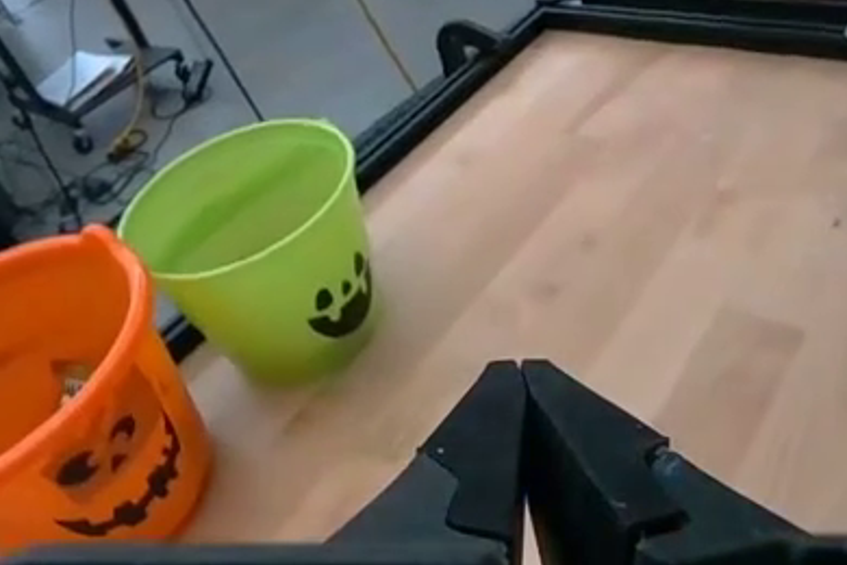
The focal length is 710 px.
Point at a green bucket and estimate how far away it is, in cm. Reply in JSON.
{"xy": [242, 224], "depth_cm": 48.8}
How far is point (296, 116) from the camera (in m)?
2.610
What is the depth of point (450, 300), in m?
0.475
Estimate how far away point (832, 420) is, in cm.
34.8
